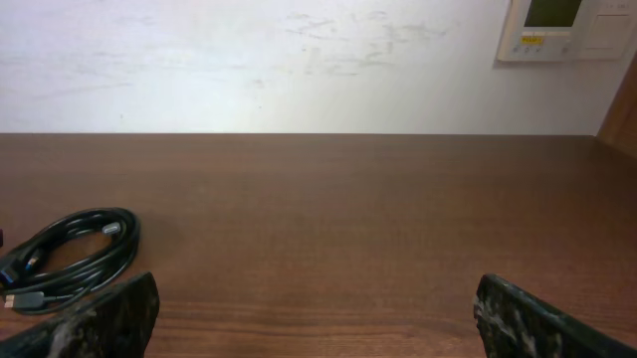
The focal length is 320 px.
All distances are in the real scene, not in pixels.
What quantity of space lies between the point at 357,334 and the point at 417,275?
9.4 cm

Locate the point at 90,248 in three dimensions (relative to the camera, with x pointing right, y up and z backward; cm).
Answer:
(-25.2, -7.9, -35.7)

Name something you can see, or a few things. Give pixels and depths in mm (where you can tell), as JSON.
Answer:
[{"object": "wall panel", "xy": [562, 29], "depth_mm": 549}, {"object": "cables", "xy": [69, 256]}]

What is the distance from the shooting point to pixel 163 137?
2.043ft

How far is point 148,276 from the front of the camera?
91mm

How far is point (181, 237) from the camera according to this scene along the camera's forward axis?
37.6 centimetres

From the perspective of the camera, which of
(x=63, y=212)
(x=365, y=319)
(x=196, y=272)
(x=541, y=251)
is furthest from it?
(x=63, y=212)

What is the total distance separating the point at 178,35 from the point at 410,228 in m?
0.490

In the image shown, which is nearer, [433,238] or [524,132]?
[433,238]

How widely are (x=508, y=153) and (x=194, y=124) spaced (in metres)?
0.585

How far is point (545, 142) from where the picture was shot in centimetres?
62.0

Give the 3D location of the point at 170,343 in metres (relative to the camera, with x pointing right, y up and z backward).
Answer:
(-0.119, -0.136, -0.262)

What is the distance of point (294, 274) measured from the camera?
327mm

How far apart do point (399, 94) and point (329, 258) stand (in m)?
0.384

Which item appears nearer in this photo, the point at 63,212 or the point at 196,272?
the point at 196,272

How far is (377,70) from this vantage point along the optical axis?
0.587 m

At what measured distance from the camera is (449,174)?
508mm

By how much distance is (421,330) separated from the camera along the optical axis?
274mm
